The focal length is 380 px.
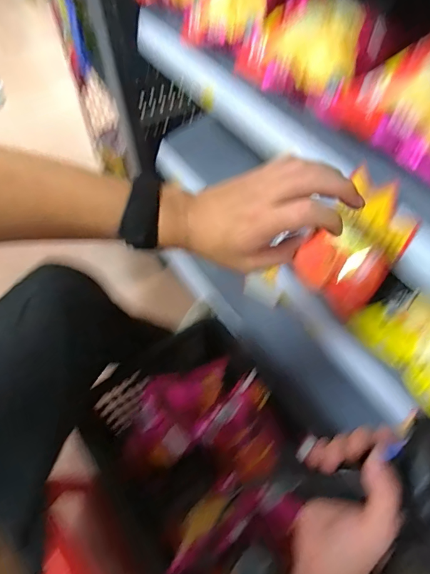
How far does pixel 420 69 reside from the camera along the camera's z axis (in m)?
0.330

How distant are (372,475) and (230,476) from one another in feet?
1.596

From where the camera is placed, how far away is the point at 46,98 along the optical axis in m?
1.887

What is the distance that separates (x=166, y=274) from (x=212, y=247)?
84.2 cm

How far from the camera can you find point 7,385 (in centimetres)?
49.3

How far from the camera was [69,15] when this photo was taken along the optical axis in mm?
800

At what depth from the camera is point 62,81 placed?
1864mm

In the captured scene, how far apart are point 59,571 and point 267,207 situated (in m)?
0.458

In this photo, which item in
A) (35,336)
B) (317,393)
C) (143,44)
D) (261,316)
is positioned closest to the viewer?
(35,336)

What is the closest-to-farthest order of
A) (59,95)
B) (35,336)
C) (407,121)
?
(407,121)
(35,336)
(59,95)

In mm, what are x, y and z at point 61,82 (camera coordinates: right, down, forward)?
(-719, -965, 1863)

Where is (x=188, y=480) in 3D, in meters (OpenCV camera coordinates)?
(-0.057, 0.425, 0.841)

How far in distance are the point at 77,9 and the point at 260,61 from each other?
0.557m

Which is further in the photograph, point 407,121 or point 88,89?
point 88,89

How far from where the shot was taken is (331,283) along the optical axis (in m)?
0.577

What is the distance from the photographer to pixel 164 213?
0.331 metres

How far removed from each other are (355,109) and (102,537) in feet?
2.949

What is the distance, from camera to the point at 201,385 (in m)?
0.825

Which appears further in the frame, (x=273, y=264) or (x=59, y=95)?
(x=59, y=95)

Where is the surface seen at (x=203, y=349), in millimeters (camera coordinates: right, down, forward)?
(-23, 132, 808)

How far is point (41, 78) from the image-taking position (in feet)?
6.057

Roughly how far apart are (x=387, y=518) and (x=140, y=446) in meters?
0.574
